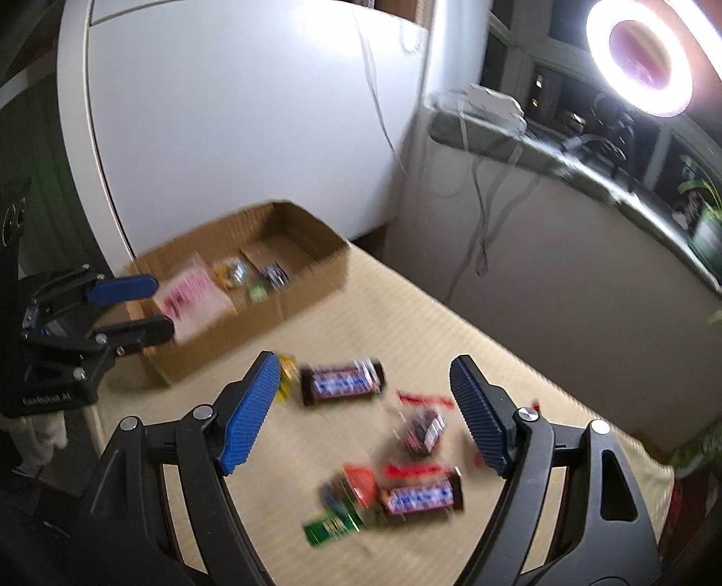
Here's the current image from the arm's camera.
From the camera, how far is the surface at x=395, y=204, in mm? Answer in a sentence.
Seen from the camera, the surface at x=395, y=204 lies at a depth of 721 mm.
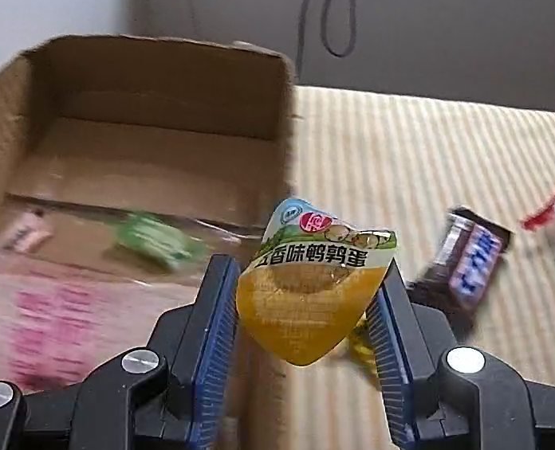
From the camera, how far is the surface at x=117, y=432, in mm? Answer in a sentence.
Seen from the camera, the surface at x=117, y=432 lies at a depth of 68 mm.
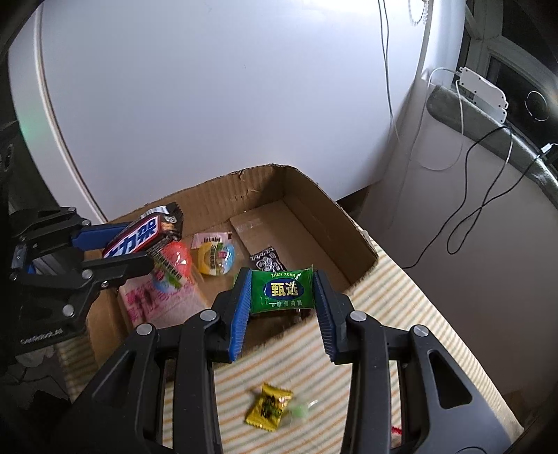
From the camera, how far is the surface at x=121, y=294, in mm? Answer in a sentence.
Seen from the camera, the surface at x=121, y=294 lies at a depth of 156 mm.
